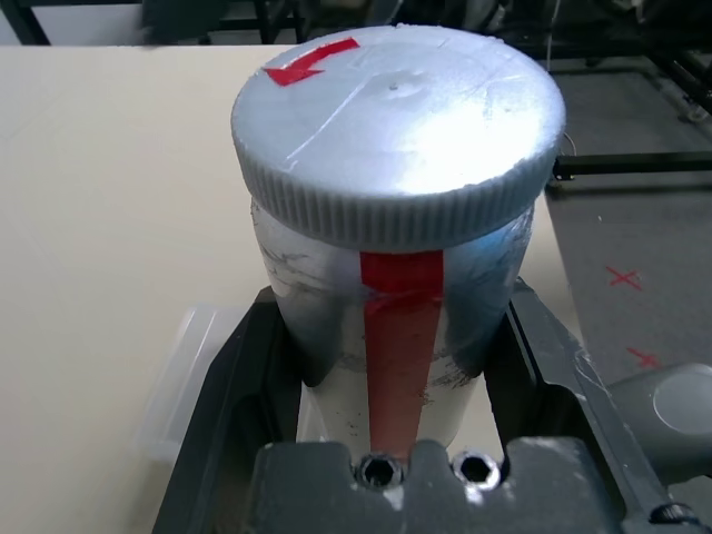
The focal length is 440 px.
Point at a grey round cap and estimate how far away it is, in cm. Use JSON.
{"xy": [402, 138], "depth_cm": 6.4}
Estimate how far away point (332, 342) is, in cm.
8.3
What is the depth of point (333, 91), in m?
0.072
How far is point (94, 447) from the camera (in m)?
0.250
